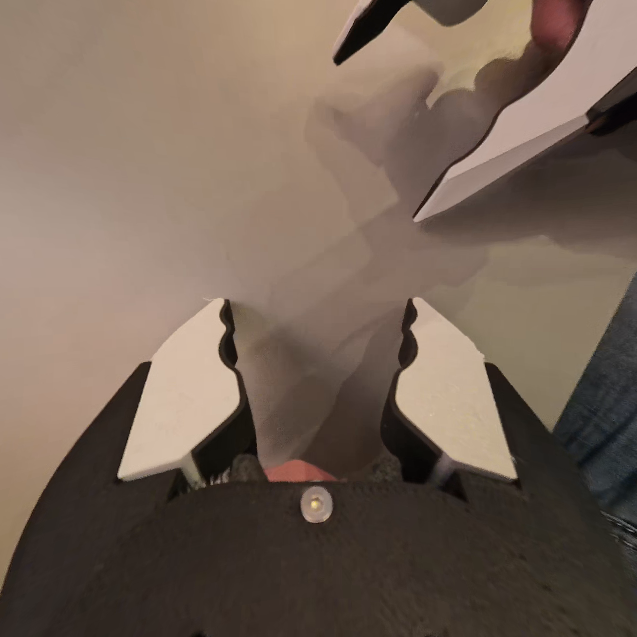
Q1. Estimate the distance that separates pixel (502, 35) and pixel (479, 416). I need it in cm.
A1. 22.5 centimeters

Q2. What's the depth to pixel (276, 421) in cm?
A2. 13.6 centimeters

Q3. Need the farther of pixel (479, 416) and pixel (121, 593) from the camera.
A3. pixel (479, 416)

Q4. How far does the camera sit from pixel (126, 609) in cm?
A4. 3.8 centimeters

